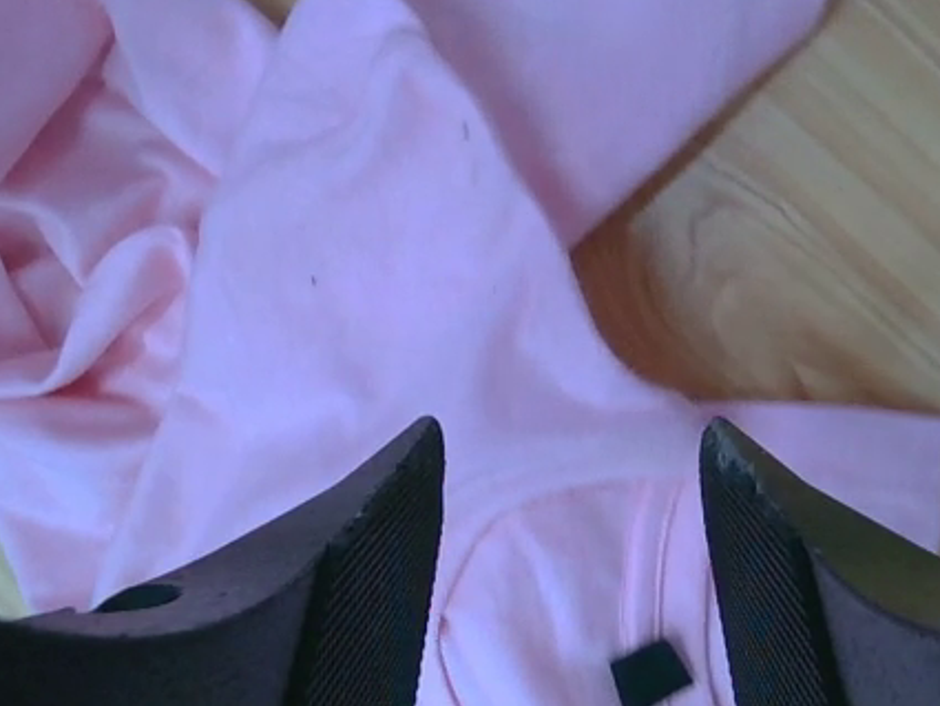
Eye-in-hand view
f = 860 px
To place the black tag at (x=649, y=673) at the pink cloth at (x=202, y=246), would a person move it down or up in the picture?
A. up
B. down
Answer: A. up
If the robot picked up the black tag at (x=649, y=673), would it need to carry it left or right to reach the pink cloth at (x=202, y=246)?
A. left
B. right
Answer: A. left
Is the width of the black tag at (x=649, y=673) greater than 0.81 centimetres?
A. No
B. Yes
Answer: B. Yes
